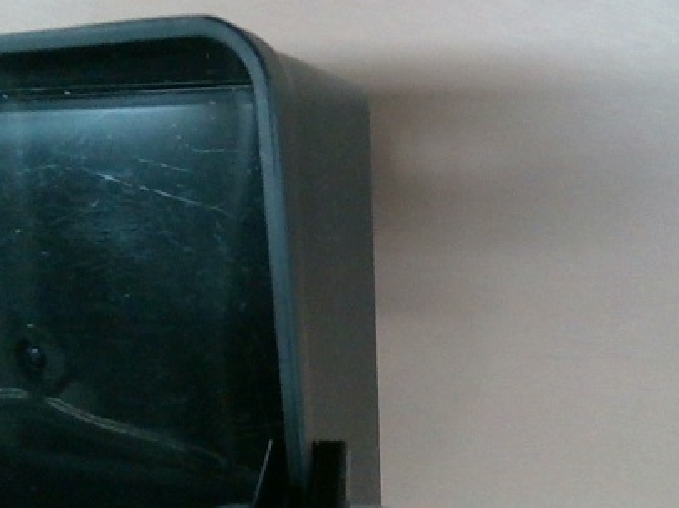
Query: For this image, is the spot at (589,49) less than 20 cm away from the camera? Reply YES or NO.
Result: NO
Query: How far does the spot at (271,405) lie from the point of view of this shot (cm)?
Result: 23.0 cm
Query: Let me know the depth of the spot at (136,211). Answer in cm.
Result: 22.0 cm
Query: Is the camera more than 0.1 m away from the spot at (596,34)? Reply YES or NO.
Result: YES
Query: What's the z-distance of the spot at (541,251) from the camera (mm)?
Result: 304 mm
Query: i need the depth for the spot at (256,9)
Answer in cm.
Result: 30.6 cm
